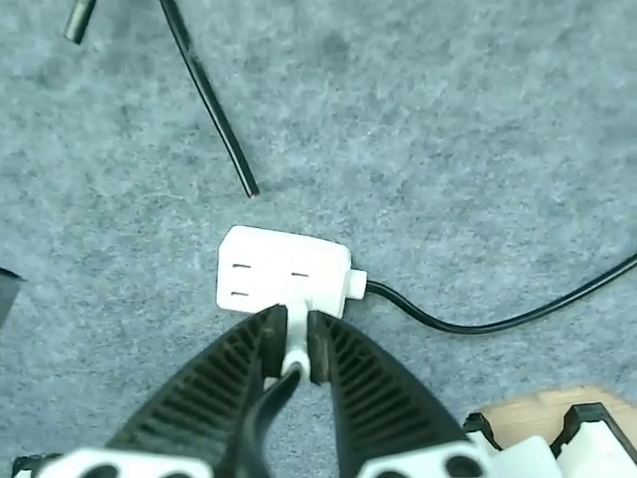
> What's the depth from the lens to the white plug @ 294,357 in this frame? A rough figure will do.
12 centimeters.
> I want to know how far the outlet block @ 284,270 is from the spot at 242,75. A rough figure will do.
7 centimeters.
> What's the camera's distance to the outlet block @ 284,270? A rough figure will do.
16 centimeters.
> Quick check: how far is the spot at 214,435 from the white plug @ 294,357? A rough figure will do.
4 centimeters.
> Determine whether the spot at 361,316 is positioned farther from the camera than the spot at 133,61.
Yep.
